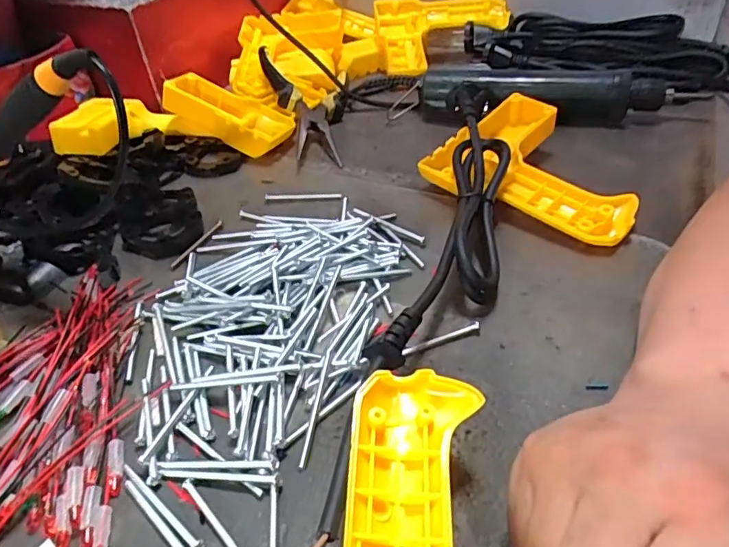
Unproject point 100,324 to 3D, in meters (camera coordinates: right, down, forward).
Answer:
(-0.157, 0.031, 0.322)

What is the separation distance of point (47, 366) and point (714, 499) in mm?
315

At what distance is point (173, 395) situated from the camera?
291mm

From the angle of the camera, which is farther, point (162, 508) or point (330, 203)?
point (330, 203)

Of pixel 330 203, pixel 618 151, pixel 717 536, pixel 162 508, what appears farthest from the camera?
pixel 618 151

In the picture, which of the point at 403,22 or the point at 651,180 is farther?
the point at 403,22

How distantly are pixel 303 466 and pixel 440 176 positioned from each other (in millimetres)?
244

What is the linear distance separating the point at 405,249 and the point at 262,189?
154 mm

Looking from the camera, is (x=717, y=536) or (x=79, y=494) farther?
(x=79, y=494)

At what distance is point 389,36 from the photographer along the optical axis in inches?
25.20

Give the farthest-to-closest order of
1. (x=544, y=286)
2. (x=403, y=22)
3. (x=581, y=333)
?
(x=403, y=22) > (x=544, y=286) > (x=581, y=333)

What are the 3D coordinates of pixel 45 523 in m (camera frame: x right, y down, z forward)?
(-0.142, 0.111, 0.240)

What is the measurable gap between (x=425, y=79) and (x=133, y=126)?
28.3cm

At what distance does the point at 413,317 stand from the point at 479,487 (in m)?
0.083

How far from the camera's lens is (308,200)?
0.433m

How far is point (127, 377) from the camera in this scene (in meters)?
0.303

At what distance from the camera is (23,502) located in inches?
9.81

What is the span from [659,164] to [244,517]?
41.7 centimetres

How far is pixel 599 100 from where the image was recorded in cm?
49.8

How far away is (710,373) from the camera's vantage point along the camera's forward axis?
20.9 cm

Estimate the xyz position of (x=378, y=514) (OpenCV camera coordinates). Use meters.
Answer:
(0.005, 0.090, 0.201)

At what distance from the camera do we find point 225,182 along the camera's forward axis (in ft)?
1.535

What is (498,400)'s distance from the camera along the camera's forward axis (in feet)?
0.886
